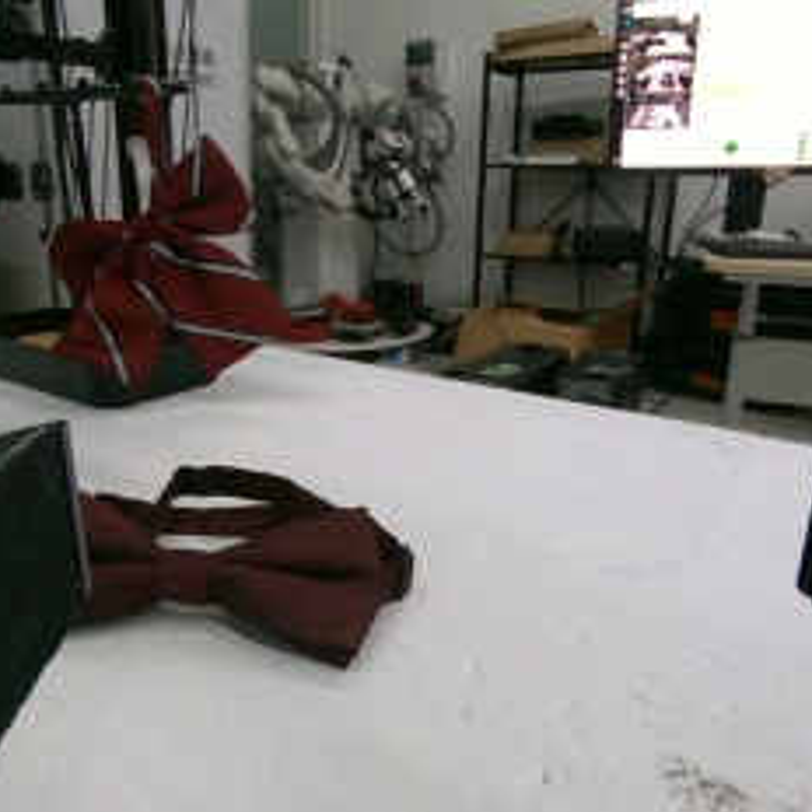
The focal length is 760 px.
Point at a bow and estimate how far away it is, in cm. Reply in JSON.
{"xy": [155, 281], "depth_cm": 45.0}
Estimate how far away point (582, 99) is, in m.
3.184
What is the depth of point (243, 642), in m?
0.234
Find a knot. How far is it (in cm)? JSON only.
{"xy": [183, 565], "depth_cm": 23.6}
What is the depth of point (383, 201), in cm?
317.5
